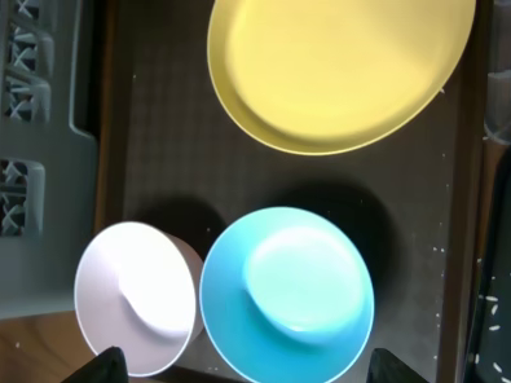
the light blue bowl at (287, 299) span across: 12 cm
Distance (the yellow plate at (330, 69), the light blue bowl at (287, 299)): 17 cm
